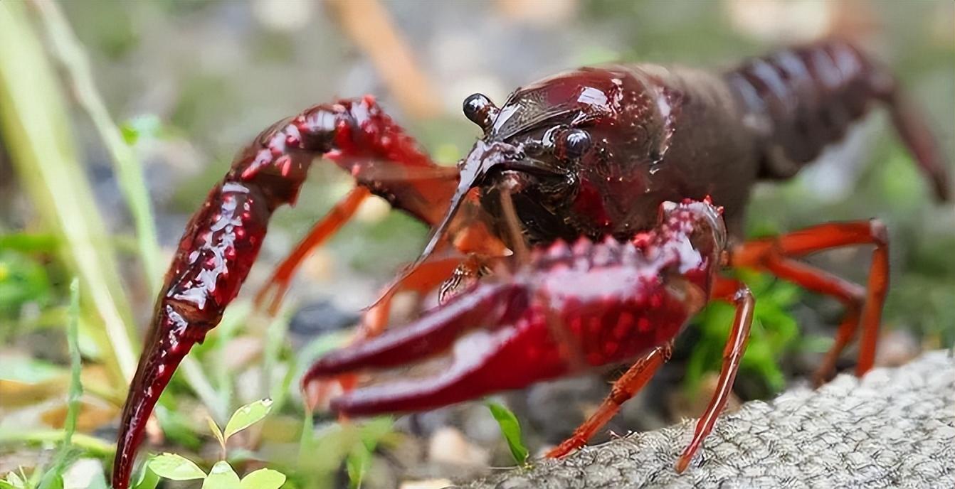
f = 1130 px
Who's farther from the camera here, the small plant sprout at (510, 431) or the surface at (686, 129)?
the surface at (686, 129)
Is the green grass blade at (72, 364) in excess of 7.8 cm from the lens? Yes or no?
yes
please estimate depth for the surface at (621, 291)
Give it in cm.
around 10.2 cm
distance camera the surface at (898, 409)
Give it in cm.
around 12.5 cm
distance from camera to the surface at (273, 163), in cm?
around 13.0 cm
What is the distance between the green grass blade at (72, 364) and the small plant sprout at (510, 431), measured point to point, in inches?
around 1.9 in
